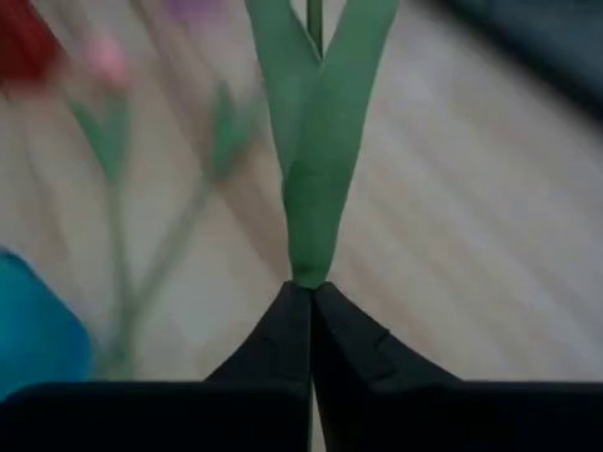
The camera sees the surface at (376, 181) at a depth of 0.30 m.
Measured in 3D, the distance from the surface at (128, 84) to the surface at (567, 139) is 0.36 m.
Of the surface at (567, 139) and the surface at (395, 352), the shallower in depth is the surface at (395, 352).
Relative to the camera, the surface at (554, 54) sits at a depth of 0.36 m.
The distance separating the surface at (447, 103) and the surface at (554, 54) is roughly 0.11 m.
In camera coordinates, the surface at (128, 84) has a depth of 0.35 m.
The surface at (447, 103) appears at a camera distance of 0.35 m.
